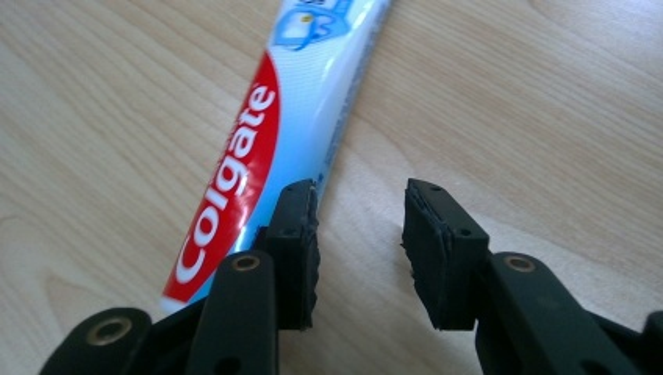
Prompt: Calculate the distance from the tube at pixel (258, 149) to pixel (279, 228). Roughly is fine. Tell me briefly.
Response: About 0.05 m, straight-line.

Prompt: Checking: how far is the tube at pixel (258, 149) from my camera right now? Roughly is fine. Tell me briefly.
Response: Depth: 0.12 m.

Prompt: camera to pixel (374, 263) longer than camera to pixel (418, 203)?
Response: Yes.

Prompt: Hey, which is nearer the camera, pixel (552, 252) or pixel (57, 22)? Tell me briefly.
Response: The closer one is pixel (552, 252).

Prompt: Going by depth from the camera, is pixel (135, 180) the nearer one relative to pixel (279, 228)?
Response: No.

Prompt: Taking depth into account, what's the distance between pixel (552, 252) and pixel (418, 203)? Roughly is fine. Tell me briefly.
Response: roughly 0.07 m

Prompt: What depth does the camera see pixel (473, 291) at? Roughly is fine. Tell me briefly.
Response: I'd say 0.07 m.

